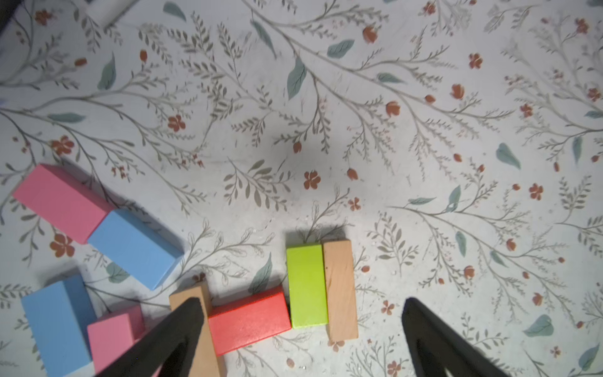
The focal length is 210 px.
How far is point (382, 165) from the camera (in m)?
0.203
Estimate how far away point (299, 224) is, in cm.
19.0
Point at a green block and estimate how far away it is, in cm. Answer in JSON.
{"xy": [304, 257], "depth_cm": 17.5}
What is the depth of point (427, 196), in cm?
20.5
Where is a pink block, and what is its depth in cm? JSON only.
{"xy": [116, 331], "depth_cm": 15.5}
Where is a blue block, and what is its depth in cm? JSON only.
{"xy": [122, 237], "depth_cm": 16.0}
